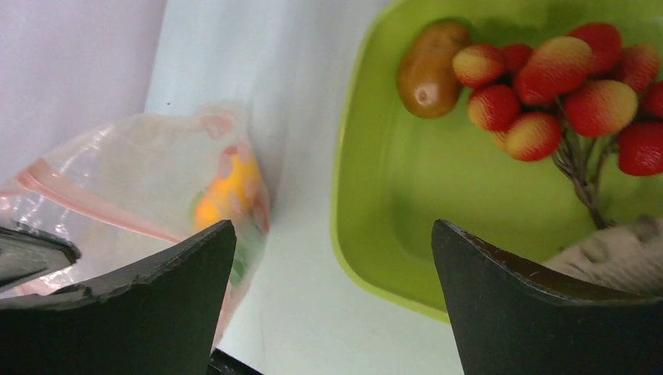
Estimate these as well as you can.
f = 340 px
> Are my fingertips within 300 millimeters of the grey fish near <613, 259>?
yes
